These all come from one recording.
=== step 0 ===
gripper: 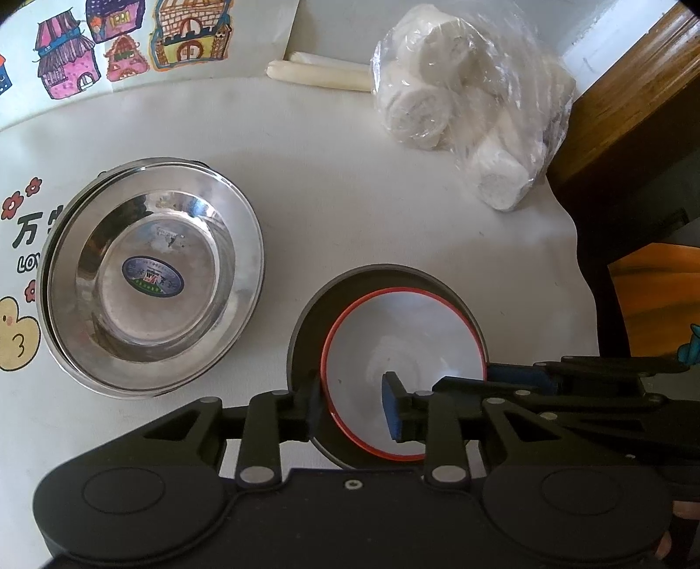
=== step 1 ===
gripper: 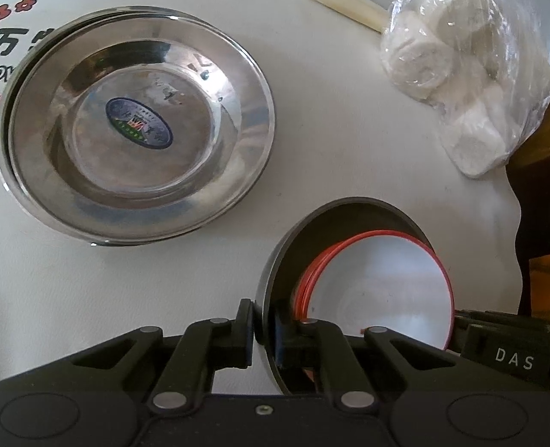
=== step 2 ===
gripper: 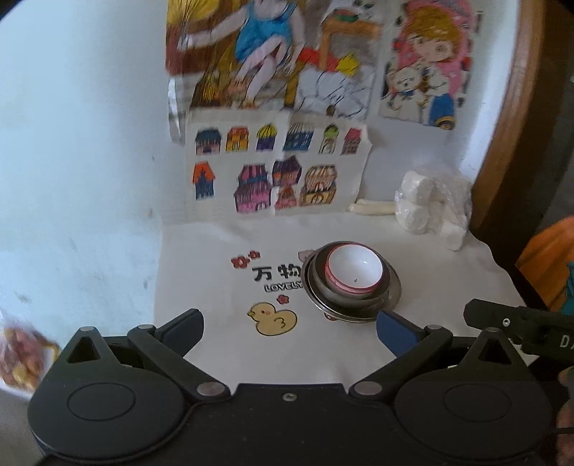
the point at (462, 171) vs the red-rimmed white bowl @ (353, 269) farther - The point at (462, 171)
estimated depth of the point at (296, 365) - 353mm
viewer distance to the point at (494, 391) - 46mm
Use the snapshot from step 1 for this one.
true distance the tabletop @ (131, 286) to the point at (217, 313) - 54mm
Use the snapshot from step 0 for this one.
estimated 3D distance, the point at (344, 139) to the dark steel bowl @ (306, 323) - 203mm
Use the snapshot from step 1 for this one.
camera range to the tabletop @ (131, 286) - 169mm
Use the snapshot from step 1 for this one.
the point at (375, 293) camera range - 165mm
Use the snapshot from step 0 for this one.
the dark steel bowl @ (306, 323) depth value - 172mm
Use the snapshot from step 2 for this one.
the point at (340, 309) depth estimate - 387mm
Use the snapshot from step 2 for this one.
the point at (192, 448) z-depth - 38mm
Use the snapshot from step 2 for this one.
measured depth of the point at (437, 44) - 381mm
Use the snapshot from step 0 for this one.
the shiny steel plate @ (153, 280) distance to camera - 195mm
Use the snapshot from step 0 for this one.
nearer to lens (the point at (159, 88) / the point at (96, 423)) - The point at (96, 423)
